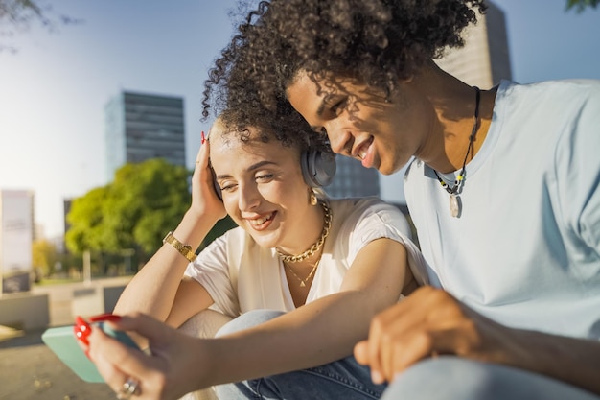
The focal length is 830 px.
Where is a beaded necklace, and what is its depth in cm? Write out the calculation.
Location: (463, 171)
Edges: (450, 214), (478, 88)
Size in pixels = sqrt((478 - 450)**2 + (214 - 88)**2) = 129 px
Real size ~ 17.3 cm
Depth = focal length * real size / size in pixels = 830 * 17.3 / 129 = 111.3 cm
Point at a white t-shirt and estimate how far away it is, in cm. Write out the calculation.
Location: (265, 270)
Edges: (204, 286), (407, 224)
Size in pixels = sqrt((407 - 204)**2 + (286 - 224)**2) = 212 px
Real size ~ 36.0 cm
Depth = focal length * real size / size in pixels = 830 * 36.0 / 212 = 140.9 cm
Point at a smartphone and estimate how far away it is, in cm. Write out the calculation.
Location: (76, 352)
Edges: (44, 342), (138, 348)
Size in pixels = sqrt((138 - 44)**2 + (348 - 342)**2) = 94 px
Real size ~ 11.5 cm
Depth = focal length * real size / size in pixels = 830 * 11.5 / 94 = 101.5 cm
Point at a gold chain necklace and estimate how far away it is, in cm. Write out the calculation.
Location: (315, 245)
Edges: (292, 272), (331, 213)
Size in pixels = sqrt((331 - 292)**2 + (272 - 213)**2) = 71 px
Real size ~ 12.0 cm
Depth = focal length * real size / size in pixels = 830 * 12.0 / 71 = 140.3 cm
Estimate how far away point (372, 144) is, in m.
1.133
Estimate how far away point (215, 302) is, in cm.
140.8
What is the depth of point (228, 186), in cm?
139.3
